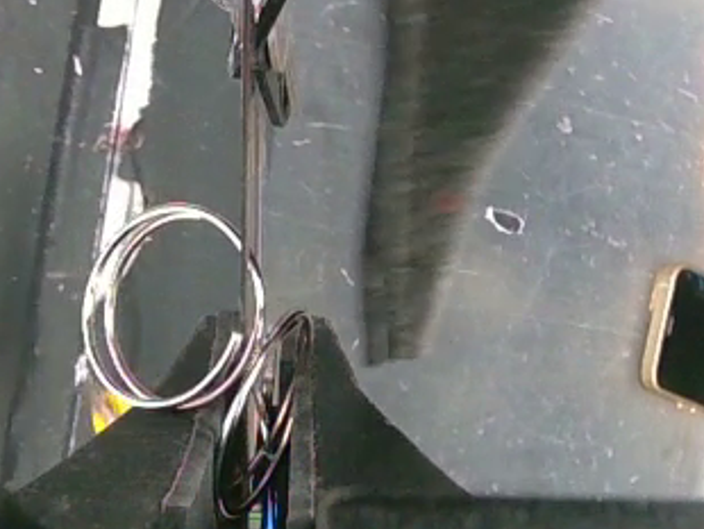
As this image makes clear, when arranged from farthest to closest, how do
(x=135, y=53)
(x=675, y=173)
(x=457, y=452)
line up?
(x=675, y=173)
(x=457, y=452)
(x=135, y=53)

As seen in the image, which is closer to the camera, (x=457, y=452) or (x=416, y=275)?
(x=416, y=275)

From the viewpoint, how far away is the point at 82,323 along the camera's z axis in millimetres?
296

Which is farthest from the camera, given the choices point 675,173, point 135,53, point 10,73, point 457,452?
point 675,173

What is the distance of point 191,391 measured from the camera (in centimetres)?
10.4

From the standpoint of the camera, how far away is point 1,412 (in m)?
0.281

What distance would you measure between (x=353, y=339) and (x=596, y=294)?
164 millimetres

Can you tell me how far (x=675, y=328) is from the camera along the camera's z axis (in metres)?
0.501

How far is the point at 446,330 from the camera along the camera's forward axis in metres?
0.404

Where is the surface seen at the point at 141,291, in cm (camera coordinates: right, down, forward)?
(-7.3, 0.9, 30.8)

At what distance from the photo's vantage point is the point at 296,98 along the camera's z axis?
0.345 m

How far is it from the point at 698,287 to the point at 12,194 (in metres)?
0.386

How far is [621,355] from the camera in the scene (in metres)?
0.487

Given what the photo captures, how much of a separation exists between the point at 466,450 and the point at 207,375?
1.050 feet

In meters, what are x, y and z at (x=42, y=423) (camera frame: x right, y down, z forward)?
(-0.102, 0.052, 0.289)

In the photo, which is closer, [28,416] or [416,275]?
[416,275]

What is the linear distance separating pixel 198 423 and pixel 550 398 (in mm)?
378

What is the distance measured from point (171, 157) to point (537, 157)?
0.654ft

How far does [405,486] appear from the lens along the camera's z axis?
0.079 m

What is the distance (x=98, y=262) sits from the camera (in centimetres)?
29.3

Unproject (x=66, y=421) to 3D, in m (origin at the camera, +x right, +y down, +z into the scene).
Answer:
(-0.095, 0.052, 0.294)

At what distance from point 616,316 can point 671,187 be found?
8.6cm

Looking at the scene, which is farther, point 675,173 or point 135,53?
point 675,173
